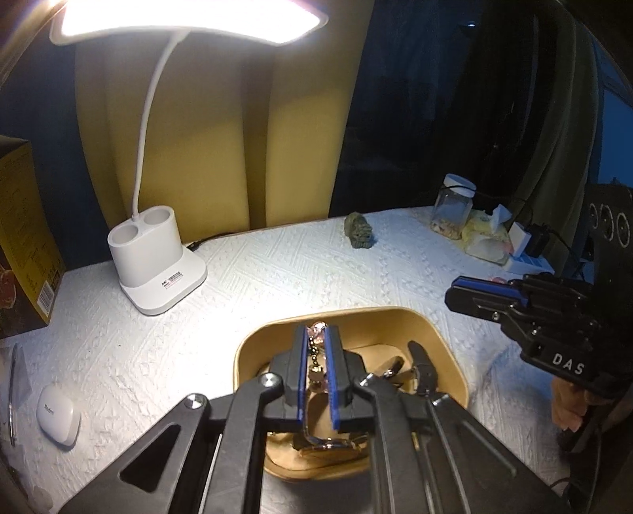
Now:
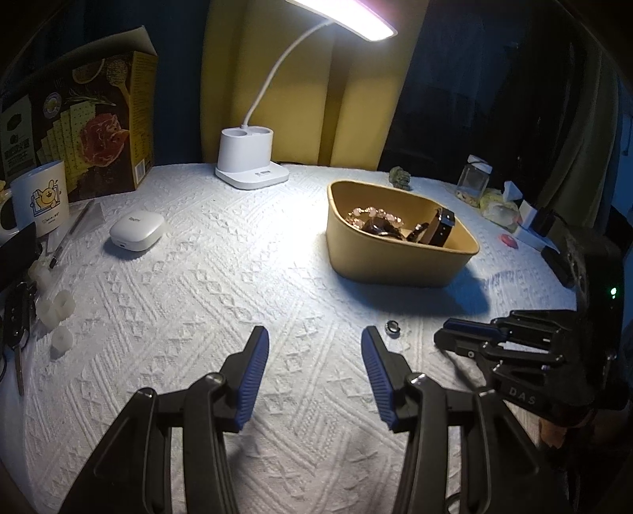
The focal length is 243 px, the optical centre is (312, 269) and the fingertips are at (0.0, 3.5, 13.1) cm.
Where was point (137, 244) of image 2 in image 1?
[64, 442]
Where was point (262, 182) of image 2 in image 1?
[170, 301]
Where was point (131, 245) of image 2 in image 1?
[60, 441]
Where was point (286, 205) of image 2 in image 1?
[200, 339]
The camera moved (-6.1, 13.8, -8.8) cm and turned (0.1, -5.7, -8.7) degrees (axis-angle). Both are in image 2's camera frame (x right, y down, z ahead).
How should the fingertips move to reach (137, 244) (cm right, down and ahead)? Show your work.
Same point in image 1: (64, 442)
Lens distortion: too large to triangulate
Estimated depth ≈ 18.3 cm
Right of the camera ≈ -16.4 cm
Down from the camera ≈ -2.3 cm
From the fingertips = (right, down, depth) − fingertips = (-16.4, -2.3, 18.3) − (0.0, 3.5, 13.1) = (-16.4, -5.8, 5.2) cm
Between the fingers? no
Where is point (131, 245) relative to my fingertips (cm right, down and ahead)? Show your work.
Same point in image 1: (60, 441)
Lens distortion: too large to triangulate
Estimated depth ≈ 18.2 cm
Right of the camera ≈ -17.1 cm
Down from the camera ≈ -2.3 cm
From the fingertips = (right, down, depth) − fingertips = (-17.1, -2.3, 18.2) − (0.0, 3.5, 13.1) = (-17.1, -5.8, 5.1) cm
Between the fingers? no
